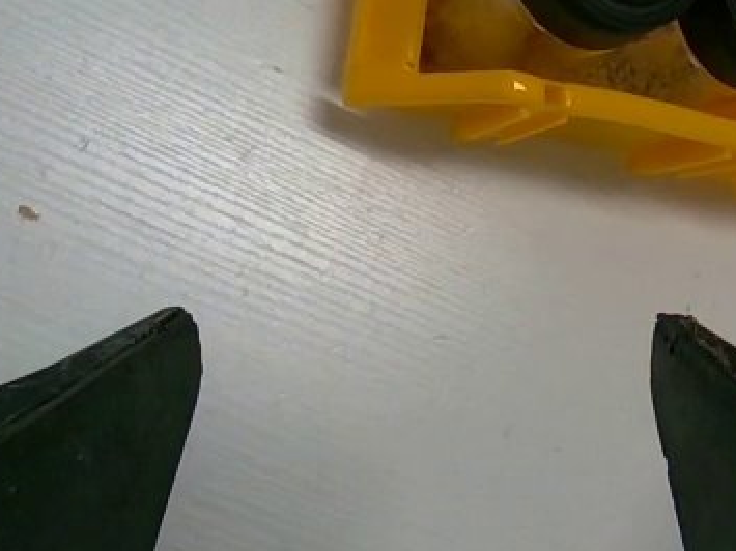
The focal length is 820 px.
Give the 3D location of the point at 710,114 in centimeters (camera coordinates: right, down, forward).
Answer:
(12.5, -5.9, 28.5)

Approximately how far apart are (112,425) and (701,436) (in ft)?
0.275

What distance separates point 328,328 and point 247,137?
78mm

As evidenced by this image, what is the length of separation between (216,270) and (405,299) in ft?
0.243

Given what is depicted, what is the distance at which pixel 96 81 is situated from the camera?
0.956 feet

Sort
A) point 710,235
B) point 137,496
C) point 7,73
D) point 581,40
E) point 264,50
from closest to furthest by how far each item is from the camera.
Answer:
1. point 137,496
2. point 581,40
3. point 7,73
4. point 264,50
5. point 710,235

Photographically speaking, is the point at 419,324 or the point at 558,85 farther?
the point at 419,324

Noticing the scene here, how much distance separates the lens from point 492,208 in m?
0.339

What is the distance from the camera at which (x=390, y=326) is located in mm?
323

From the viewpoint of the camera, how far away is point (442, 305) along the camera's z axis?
33.1 centimetres

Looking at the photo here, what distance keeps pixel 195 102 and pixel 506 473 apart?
0.629ft

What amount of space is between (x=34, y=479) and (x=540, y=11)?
0.200 meters

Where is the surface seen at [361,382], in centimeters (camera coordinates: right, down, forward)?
(-0.2, 4.1, 31.9)

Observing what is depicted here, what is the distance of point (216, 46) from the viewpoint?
30.5 cm

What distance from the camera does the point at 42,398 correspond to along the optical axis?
0.103 metres

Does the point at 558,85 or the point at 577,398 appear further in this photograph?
the point at 577,398

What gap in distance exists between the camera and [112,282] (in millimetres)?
291

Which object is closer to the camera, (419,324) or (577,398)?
(419,324)

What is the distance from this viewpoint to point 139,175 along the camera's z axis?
29.5cm

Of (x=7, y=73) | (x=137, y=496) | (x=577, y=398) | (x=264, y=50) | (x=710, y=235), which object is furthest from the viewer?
(x=710, y=235)

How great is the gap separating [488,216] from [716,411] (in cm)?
23.4

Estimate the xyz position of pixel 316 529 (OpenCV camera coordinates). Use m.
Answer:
(-0.019, 0.094, 0.311)

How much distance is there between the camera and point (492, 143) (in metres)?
0.340
